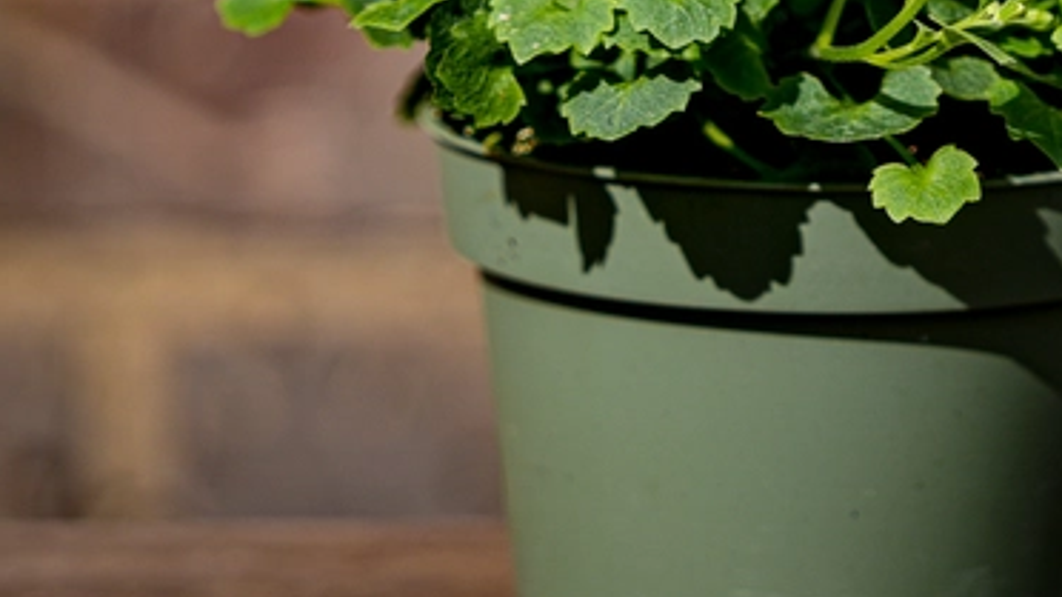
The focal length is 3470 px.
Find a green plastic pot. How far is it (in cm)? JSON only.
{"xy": [820, 444], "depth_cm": 54.7}
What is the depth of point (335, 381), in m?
0.830
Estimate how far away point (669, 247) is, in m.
0.542
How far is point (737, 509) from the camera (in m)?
0.552
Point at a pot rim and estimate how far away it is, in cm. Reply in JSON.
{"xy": [786, 184], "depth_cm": 53.7}
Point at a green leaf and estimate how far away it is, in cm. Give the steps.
Location: (852, 115)
Edge pixels: (766, 118), (934, 101)
Apparent size = sqrt((934 - 766)**2 + (118 - 101)**2) = 169 px
Real size ~ 2.6 cm
Depth = focal length * real size / apparent size = 3470 * 2.6 / 169 = 53.4 cm
